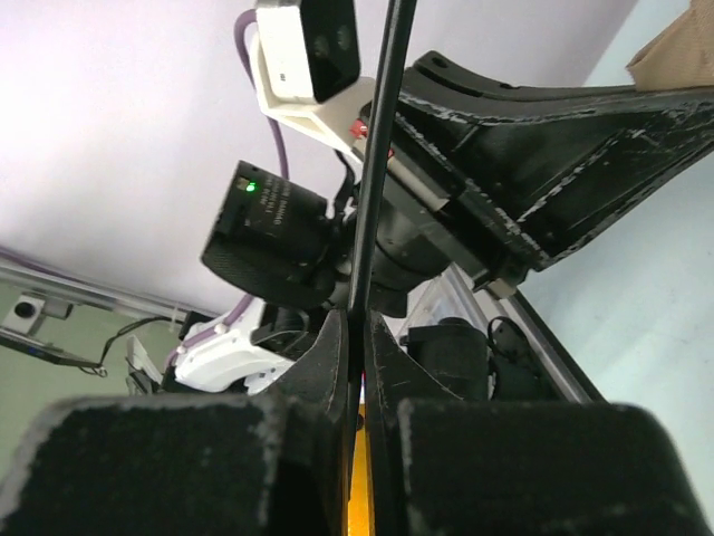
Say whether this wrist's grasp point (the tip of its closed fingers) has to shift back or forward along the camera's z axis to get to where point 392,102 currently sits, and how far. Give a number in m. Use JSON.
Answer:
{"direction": "back", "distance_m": 0.042}

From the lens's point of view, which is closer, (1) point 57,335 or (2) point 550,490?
(2) point 550,490

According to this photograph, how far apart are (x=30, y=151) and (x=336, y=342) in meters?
0.640

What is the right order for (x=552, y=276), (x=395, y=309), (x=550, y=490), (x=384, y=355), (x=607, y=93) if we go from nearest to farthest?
(x=550, y=490)
(x=384, y=355)
(x=607, y=93)
(x=395, y=309)
(x=552, y=276)

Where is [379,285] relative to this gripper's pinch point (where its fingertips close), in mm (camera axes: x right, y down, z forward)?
(11, -9, 87)

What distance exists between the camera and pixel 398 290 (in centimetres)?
23.9

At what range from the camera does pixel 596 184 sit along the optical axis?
0.165 m

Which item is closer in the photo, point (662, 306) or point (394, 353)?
point (394, 353)

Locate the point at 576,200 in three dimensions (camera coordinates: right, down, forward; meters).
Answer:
(0.084, -0.028, 0.171)

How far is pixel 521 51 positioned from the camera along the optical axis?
56.1 cm

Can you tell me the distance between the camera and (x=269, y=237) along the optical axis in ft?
0.713

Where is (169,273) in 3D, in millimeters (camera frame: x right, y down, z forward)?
(-296, 4, 666)

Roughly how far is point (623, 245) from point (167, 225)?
0.572 m

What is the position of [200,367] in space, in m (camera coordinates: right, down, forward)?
(-0.151, 0.091, 0.406)

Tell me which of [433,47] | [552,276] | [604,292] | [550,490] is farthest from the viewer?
[433,47]

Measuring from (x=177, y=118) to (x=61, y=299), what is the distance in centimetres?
31.9

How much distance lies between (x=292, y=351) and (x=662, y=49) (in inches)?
10.21

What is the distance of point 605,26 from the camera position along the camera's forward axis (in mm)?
551

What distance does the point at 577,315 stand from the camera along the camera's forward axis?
0.436m

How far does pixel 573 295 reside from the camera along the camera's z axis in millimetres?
447

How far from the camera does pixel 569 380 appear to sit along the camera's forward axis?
416 mm

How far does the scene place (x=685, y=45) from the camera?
133mm

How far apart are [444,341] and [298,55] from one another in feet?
0.948

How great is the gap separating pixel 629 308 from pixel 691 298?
0.170 ft

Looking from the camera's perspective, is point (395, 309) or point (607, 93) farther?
point (395, 309)

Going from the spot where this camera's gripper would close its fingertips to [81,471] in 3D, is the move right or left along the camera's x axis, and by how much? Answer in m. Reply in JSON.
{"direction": "left", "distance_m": 0.019}

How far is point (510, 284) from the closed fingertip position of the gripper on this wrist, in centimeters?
6.8
